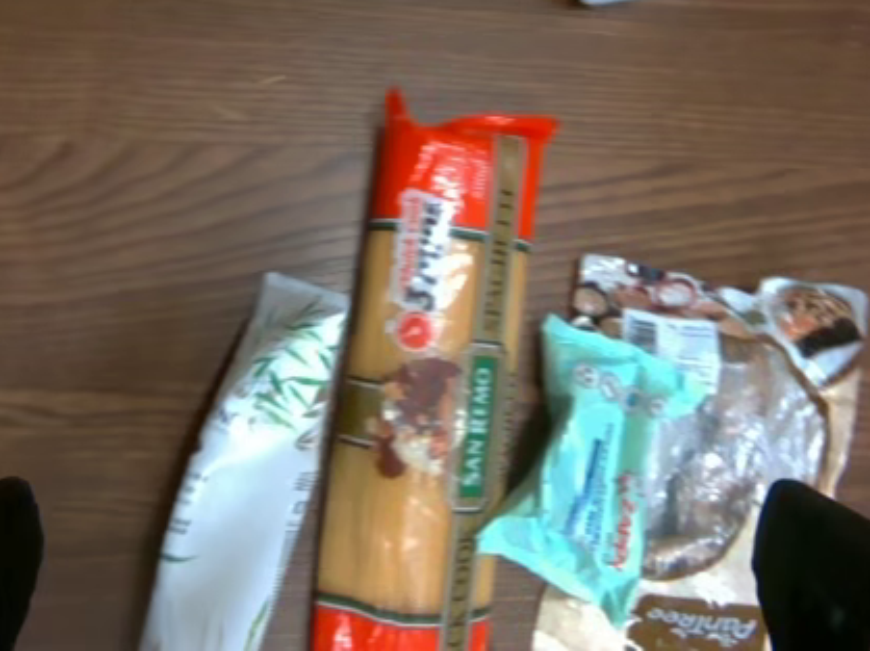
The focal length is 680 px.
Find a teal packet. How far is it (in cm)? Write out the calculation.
Position in the image: (567, 525)
Opposite edges: (547, 578), (630, 343)
Size in the image = sqrt((630 - 547)**2 + (578 - 343)**2) = 249 px
Actual size ~ 12.2 cm
Depth = focal length * actual size / size in the image = 680 * 12.2 / 249 = 33.3 cm
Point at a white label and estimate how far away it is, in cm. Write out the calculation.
Position in the image: (679, 340)
Opposite edges: (637, 310), (721, 365)
Size in the image = sqrt((721 - 637)**2 + (365 - 310)**2) = 100 px
Actual size ~ 5.0 cm
Depth = focal length * actual size / size in the image = 680 * 5.0 / 100 = 34.0 cm
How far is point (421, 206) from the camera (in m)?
0.32
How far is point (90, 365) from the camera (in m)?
0.33
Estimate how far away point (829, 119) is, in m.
0.40
